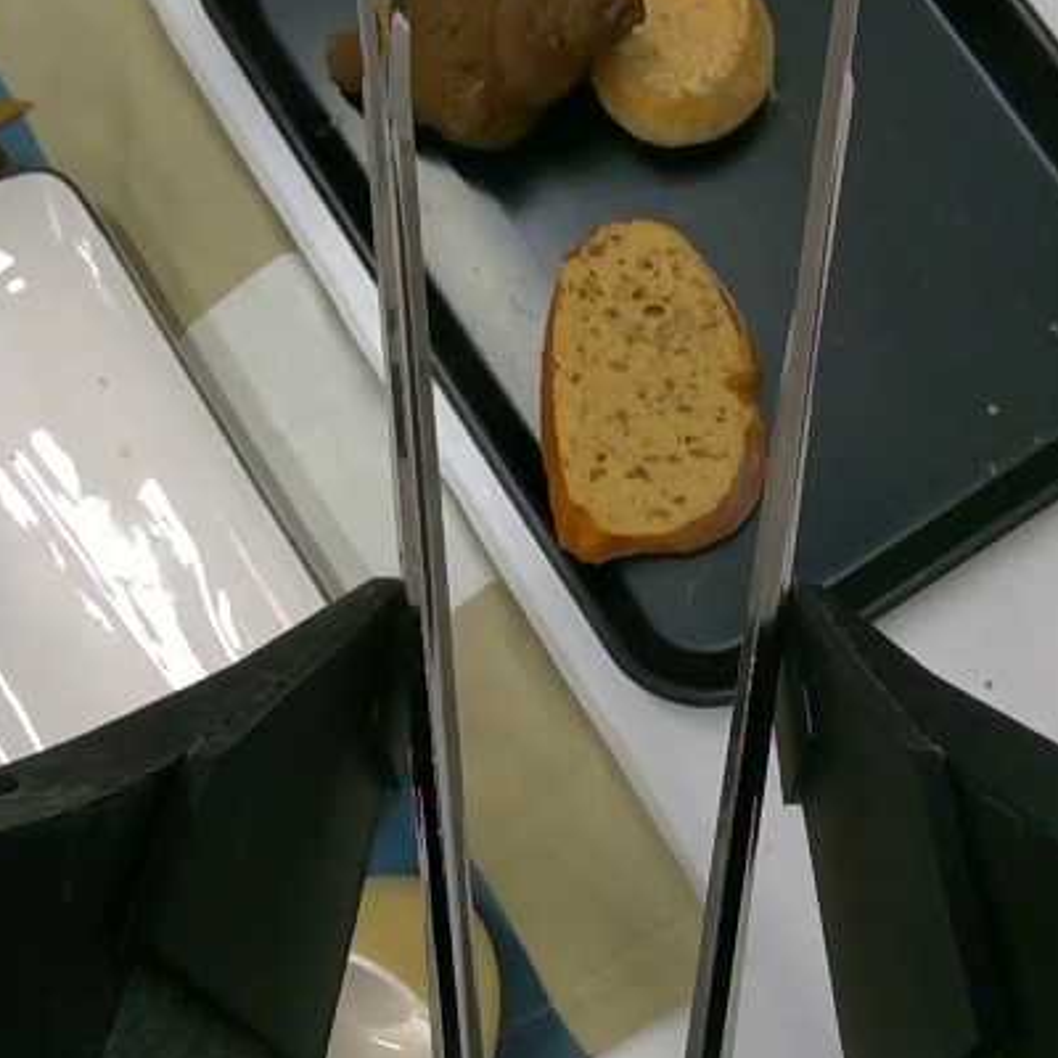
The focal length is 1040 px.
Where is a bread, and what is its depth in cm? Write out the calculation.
Position in the image: (686, 40)
Edge pixels: (617, 46), (776, 46)
Span in pixels = 776 - 617 = 159 px
Physical span ≈ 5.5 cm
Distance = focal length × physical span / span in pixels = 1040 × 5.5 / 159 = 36.0 cm
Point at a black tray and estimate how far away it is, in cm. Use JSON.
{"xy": [1006, 242], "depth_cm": 36.8}
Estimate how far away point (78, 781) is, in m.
0.078
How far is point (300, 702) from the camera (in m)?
0.104
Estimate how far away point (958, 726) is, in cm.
9.2
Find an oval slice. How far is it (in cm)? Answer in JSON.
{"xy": [651, 387], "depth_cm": 33.9}
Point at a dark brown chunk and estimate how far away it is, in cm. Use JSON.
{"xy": [493, 30], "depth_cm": 32.9}
